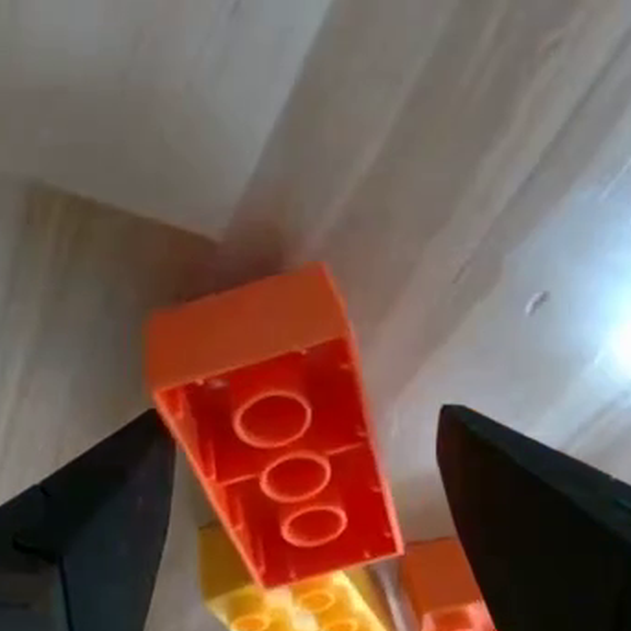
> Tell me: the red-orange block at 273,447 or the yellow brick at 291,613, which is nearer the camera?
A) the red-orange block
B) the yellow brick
A
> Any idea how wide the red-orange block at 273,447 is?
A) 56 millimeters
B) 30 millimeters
B
